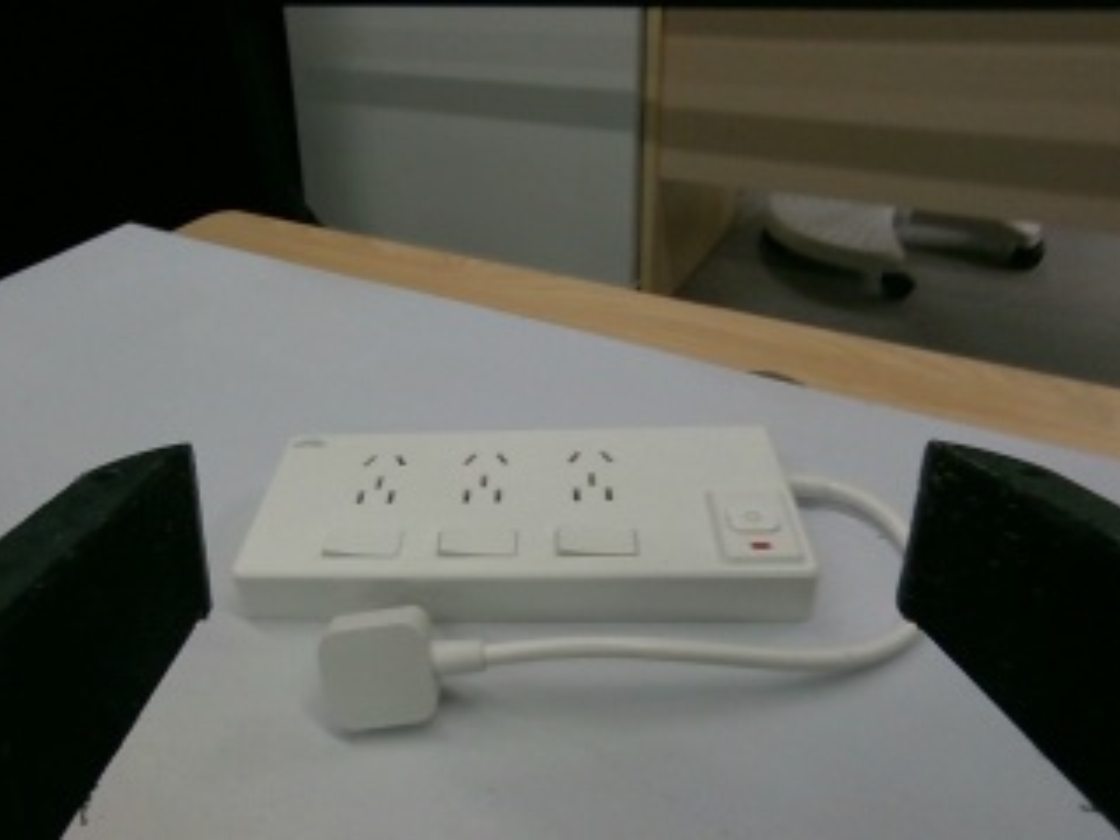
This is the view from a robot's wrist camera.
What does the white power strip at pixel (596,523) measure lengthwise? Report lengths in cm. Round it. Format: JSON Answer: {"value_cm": 21}
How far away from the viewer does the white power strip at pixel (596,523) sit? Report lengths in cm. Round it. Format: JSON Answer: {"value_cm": 29}
